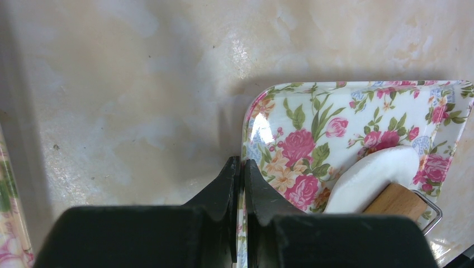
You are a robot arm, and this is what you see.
Q1. If I add a logo on one half, which half keeps it off the part of the tray at [318, 124], left or right?
A1. left

Q2. If the dumpling wrapper is the target, which direction of camera turn would correct the aim, left or right?
A2. right

Q3. After spinning the image a half circle, would the dumpling wrapper lie right or left of centre?
A3. left

